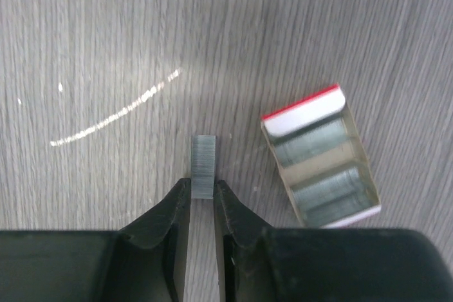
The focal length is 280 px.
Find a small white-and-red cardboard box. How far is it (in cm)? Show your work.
Location: (309, 129)
Opposite edges: (281, 178), (362, 146)
Apparent span = √((362 − 281)² + (178 − 146)²) = 87 px
True span ≈ 4.4 cm
Distance = focal length × true span / apparent span = 280 × 4.4 / 87 = 14.2 cm
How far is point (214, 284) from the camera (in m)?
0.171
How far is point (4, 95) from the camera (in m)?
0.138
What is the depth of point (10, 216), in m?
0.159
